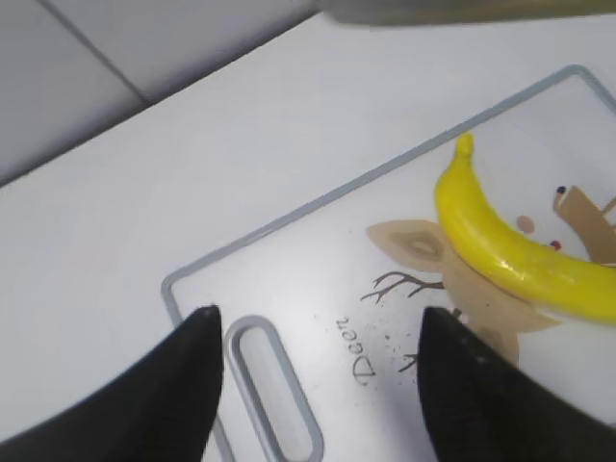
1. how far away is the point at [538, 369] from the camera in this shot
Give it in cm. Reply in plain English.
The distance between the lens and the point at [538, 369] is 30.8 cm.
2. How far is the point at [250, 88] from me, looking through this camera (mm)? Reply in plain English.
The z-distance from the camera to the point at [250, 88] is 402 mm.
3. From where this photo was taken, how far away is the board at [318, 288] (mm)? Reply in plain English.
Seen from the camera, the board at [318, 288] lies at a depth of 344 mm.
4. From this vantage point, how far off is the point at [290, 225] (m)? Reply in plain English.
The point at [290, 225] sits 0.360 m from the camera.
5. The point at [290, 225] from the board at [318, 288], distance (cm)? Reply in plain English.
distance from the point at [290, 225] to the board at [318, 288] is roughly 5.3 cm
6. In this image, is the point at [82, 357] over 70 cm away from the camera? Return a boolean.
false
